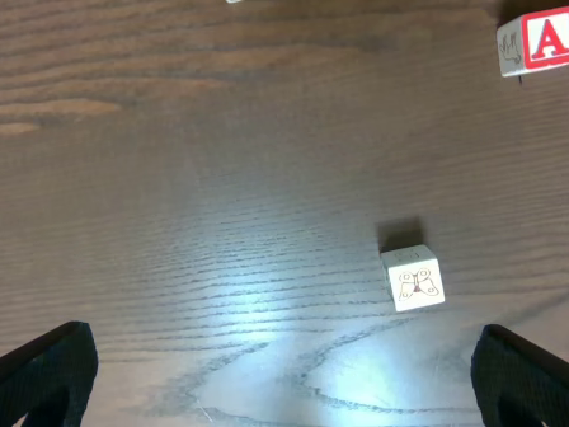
**Does the block at (410, 262) measure wider than 60 millimeters across?**
No.

**How far does the camera sit from the block at (410, 262)? Report lengths in mm. Answer in a sentence.**
The distance between the camera and the block at (410, 262) comes out to 248 millimeters.

